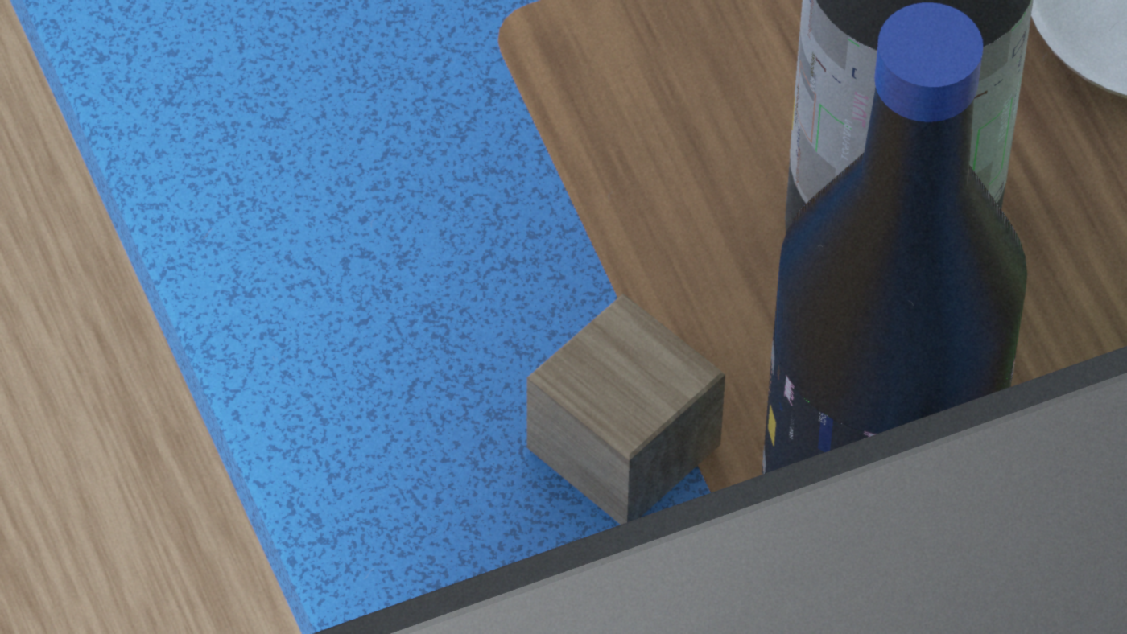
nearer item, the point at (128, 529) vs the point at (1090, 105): The point at (1090, 105)
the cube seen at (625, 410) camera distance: 157 centimetres
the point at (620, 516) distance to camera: 160 centimetres
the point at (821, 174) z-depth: 161 centimetres
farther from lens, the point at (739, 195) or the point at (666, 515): The point at (739, 195)
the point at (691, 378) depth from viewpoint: 158 centimetres
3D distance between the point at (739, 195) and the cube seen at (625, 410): 14 centimetres
